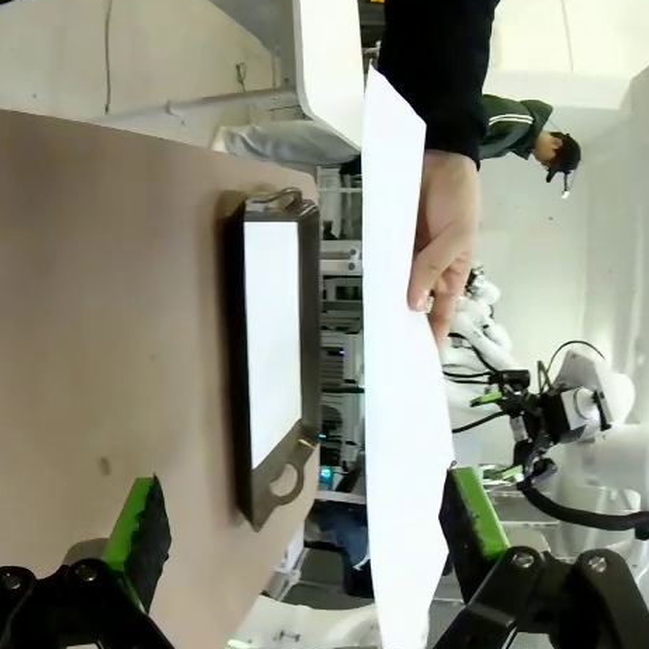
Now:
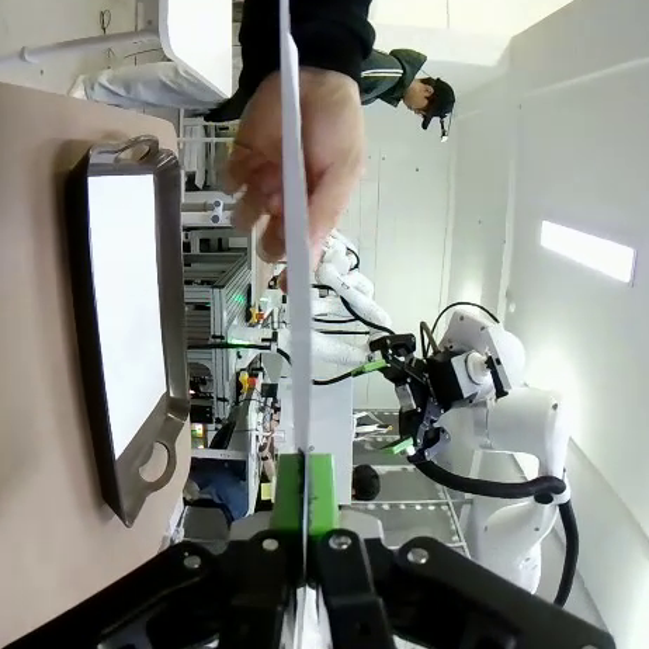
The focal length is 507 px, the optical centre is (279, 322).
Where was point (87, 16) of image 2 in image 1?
[224, 70]
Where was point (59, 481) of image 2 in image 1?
[202, 479]
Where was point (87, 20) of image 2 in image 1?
[225, 75]
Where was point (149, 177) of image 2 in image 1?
[293, 225]
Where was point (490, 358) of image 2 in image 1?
[596, 392]
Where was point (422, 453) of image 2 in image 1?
[529, 480]
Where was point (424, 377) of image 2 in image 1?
[537, 411]
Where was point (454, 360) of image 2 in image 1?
[564, 394]
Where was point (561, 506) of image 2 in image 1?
out of view
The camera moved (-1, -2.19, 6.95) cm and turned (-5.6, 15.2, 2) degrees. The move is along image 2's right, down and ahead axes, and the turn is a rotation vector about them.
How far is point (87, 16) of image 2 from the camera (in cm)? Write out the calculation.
Match in image 1: (224, 70)
Lens distortion: too large to triangulate
Depth ≈ 204.1 cm
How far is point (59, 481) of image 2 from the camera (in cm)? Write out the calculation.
Match in image 1: (202, 479)
Lens distortion: too large to triangulate
Depth ≈ 40.0 cm
